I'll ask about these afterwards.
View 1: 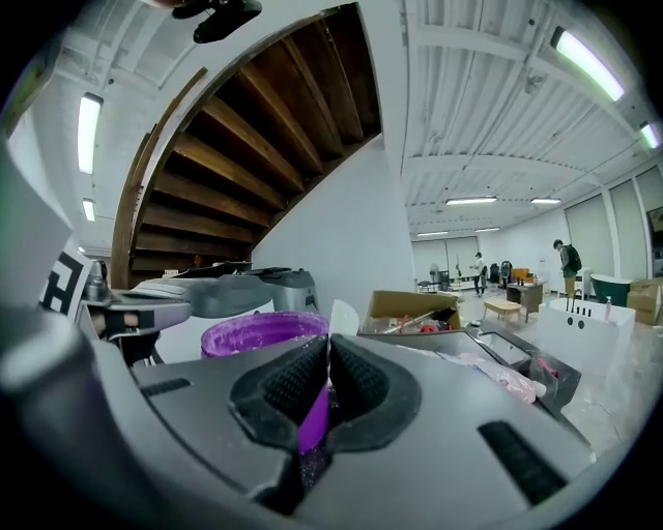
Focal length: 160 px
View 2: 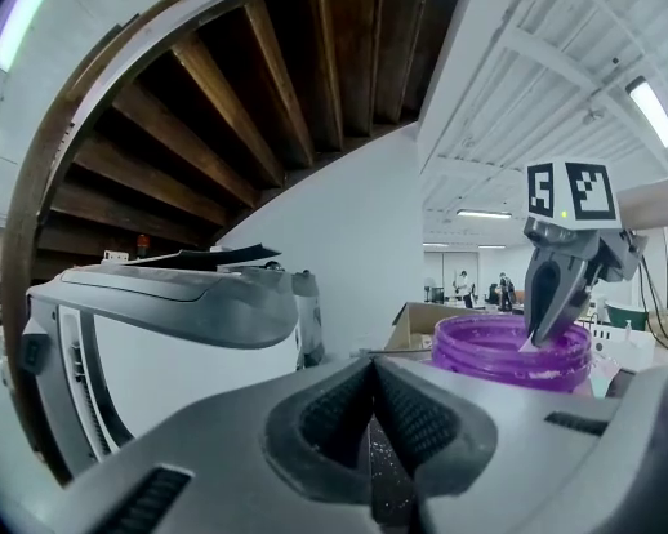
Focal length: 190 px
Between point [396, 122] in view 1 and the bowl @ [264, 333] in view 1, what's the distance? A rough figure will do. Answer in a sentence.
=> The 3D distance between point [396, 122] in view 1 and the bowl @ [264, 333] in view 1 comes to 177 cm.
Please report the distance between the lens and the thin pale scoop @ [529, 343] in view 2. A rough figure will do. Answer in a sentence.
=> The estimated depth of the thin pale scoop @ [529, 343] in view 2 from the camera is 14 cm.
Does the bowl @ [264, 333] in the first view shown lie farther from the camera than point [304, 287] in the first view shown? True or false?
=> False.
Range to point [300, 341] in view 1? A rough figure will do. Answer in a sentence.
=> The estimated depth of point [300, 341] in view 1 from the camera is 9 cm.
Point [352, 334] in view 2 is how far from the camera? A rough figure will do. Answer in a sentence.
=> Along the camera's viewing axis, point [352, 334] in view 2 is 152 cm out.
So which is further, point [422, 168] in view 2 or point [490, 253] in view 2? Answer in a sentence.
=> Comparing point [490, 253] in view 2 and point [422, 168] in view 2, the more distant object is point [490, 253] in view 2.
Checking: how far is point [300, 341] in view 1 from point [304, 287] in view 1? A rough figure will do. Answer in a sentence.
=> The 3D distance between point [300, 341] in view 1 and point [304, 287] in view 1 comes to 107 cm.
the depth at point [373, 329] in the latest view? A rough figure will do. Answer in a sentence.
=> From where the picture was taken, point [373, 329] in the latest view is about 152 cm away.
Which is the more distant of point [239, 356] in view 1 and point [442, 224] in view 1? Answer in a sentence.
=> Of point [239, 356] in view 1 and point [442, 224] in view 1, the one sitting further away is point [442, 224] in view 1.
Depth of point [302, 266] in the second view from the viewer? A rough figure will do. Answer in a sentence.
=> Looking through the camera, point [302, 266] in the second view is about 151 cm away.
